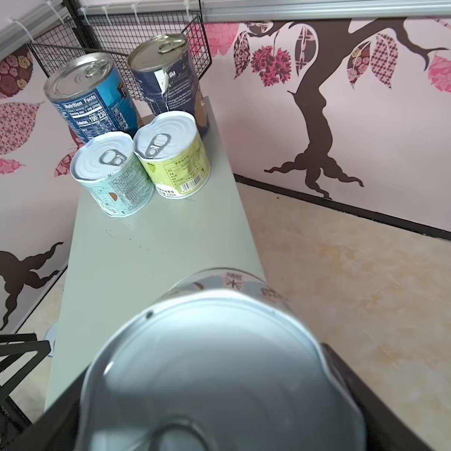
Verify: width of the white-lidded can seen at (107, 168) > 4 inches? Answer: No.
